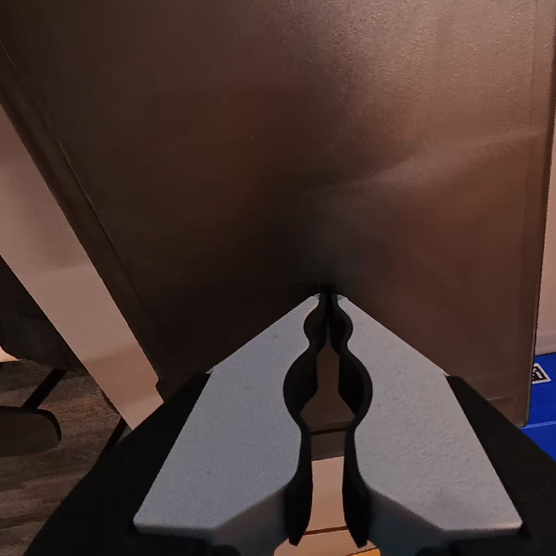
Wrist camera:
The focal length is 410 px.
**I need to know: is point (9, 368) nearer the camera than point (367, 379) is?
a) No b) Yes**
a

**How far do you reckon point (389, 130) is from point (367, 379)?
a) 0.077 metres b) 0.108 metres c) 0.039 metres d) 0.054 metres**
a

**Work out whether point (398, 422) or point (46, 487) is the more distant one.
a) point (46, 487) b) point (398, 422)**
a

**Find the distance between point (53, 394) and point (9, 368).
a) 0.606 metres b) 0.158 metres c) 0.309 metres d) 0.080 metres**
b

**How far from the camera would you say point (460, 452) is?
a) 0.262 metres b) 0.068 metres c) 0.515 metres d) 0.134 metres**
b

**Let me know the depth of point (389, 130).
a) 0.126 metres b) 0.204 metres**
a

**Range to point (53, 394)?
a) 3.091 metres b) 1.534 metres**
b

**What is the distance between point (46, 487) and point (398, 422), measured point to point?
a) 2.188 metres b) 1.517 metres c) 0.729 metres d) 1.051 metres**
a

